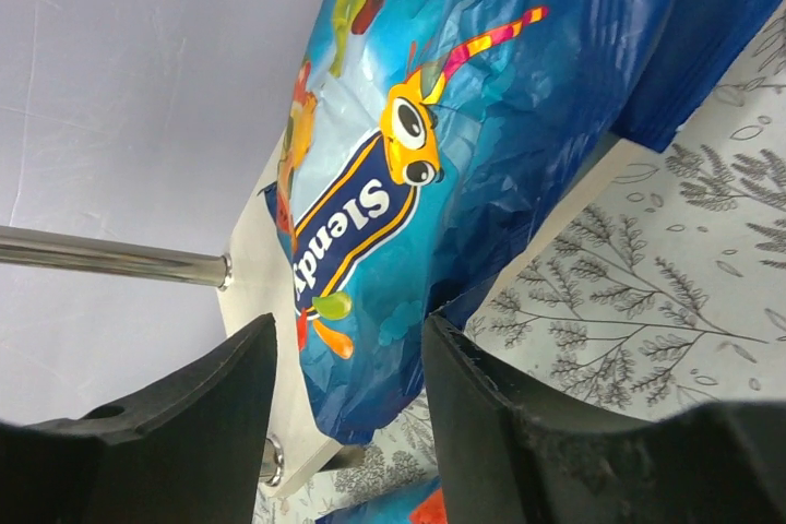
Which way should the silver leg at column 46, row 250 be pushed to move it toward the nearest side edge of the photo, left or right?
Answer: left
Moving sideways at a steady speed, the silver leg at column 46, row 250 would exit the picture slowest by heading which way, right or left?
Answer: right
